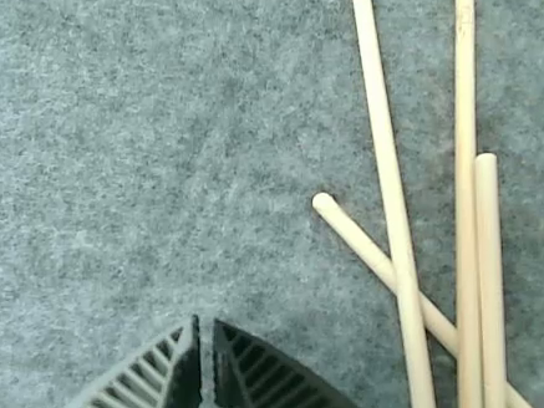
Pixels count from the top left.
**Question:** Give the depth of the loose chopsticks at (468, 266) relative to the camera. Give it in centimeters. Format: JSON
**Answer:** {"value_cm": 15.3}

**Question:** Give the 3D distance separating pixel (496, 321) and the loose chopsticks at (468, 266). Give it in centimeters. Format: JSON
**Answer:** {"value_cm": 1.6}

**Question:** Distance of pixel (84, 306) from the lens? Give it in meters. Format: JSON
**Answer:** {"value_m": 0.152}

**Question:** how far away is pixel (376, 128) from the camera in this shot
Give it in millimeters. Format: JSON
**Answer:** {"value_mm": 171}

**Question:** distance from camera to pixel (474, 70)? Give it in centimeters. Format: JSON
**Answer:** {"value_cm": 18.2}

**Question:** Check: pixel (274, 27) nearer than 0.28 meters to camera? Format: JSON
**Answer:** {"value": true}

